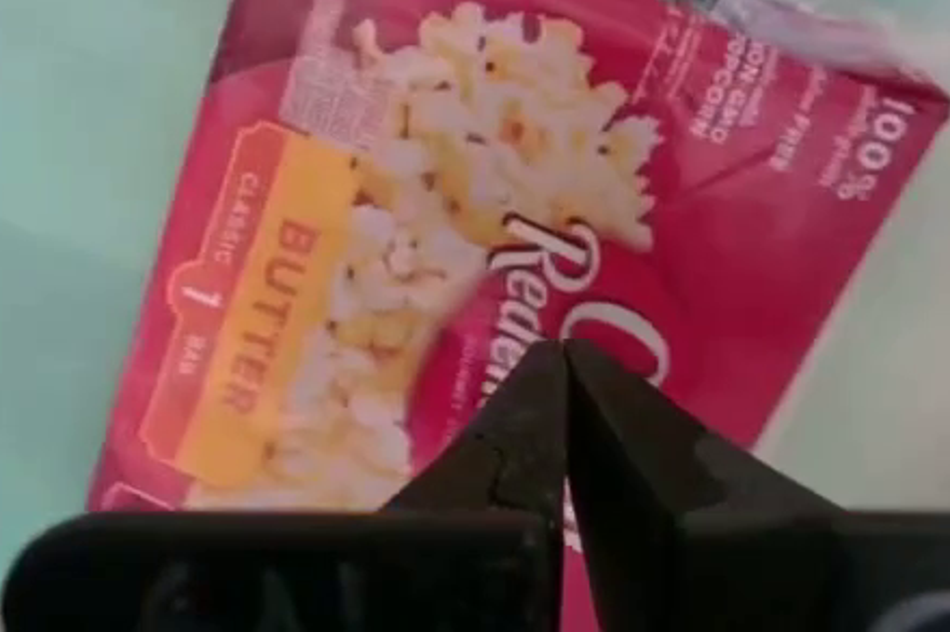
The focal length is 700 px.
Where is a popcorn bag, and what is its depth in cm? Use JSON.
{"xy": [508, 165], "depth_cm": 11.3}
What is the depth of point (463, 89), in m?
0.111
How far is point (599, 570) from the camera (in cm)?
8.2
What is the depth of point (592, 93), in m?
0.110
